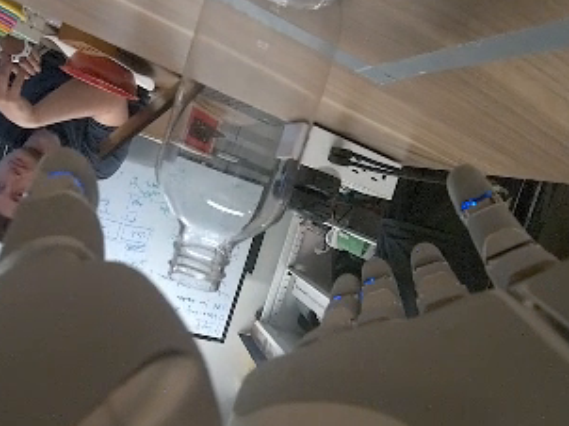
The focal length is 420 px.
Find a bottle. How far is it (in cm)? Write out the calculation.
Pixel: (260, 59)
Edges: (177, 96), (306, 136)
Span in pixels = √((306 - 177)² + (136 - 96)²) = 135 px
Actual span ≈ 5.9 cm
Depth = focal length · actual span / span in pixels = 420 · 5.9 / 135 = 18.4 cm
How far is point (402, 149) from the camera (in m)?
0.47
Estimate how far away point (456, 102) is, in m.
0.27
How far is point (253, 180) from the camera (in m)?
0.18
